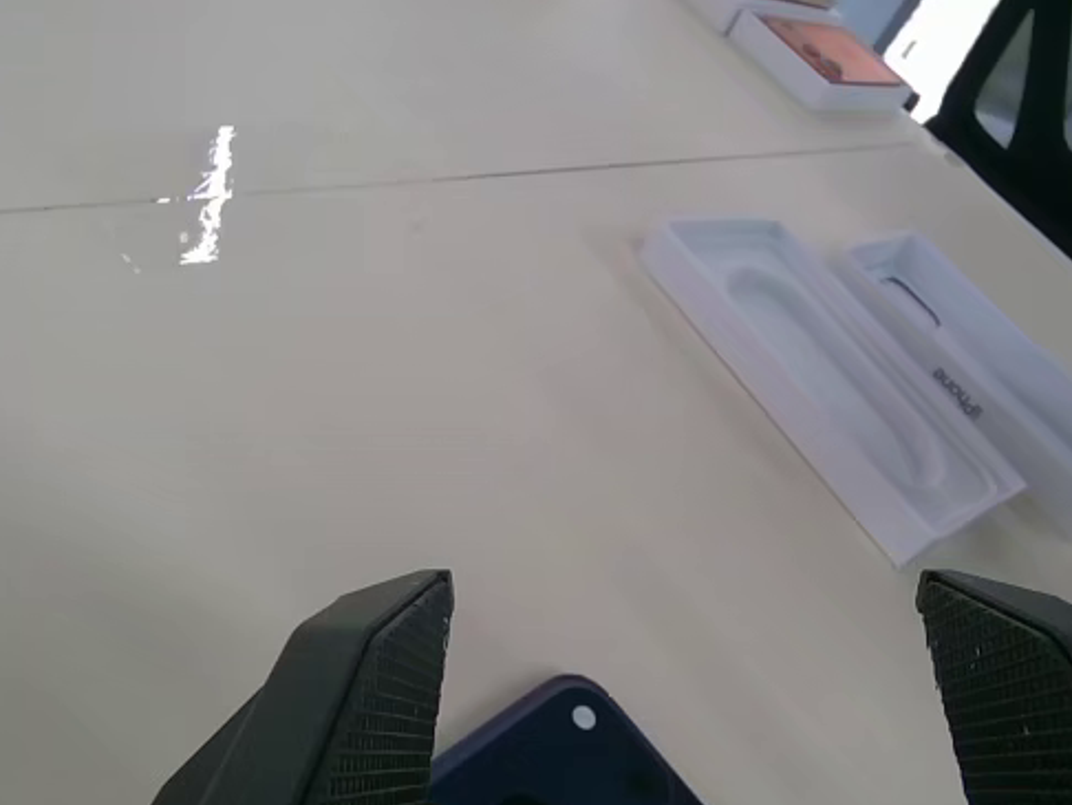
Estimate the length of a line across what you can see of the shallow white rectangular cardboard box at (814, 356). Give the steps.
Actual span ~ 17.4 cm
Edge pixels: (696, 221), (963, 526)
Span in pixels = sqrt((963 - 696)**2 + (526 - 221)**2) = 405 px
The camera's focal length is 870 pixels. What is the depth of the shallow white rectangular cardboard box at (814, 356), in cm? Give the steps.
Distance from the camera = focal length * actual span / span in pixels = 870 * 17.4 / 405 = 37.4 cm
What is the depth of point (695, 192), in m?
0.431
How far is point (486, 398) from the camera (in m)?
0.269
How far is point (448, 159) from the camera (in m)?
0.341
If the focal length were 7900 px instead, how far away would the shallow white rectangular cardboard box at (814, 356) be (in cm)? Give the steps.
Distance from the camera = focal length * actual span / span in pixels = 7900 * 17.4 / 405 = 339.4 cm
